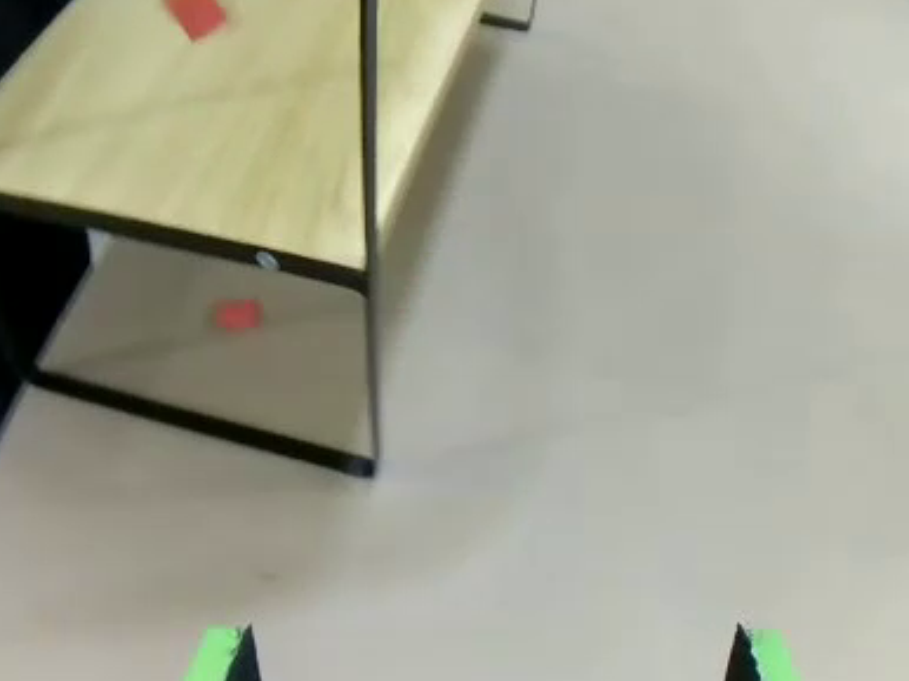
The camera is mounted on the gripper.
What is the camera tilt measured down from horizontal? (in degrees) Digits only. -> 55
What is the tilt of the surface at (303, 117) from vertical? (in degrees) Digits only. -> 89
